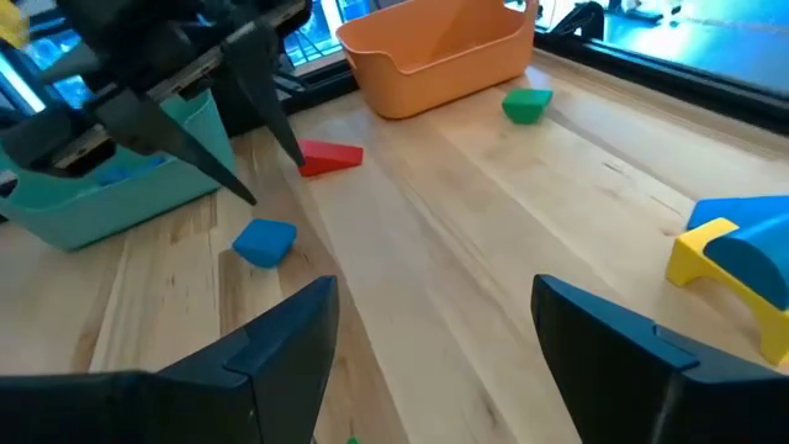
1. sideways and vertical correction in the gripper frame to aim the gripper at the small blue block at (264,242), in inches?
Left 4.3in, then down 2.3in.
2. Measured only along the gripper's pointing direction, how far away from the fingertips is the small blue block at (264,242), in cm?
16.7cm.
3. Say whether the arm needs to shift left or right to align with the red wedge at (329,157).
Left.
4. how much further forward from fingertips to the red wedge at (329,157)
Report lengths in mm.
272mm.
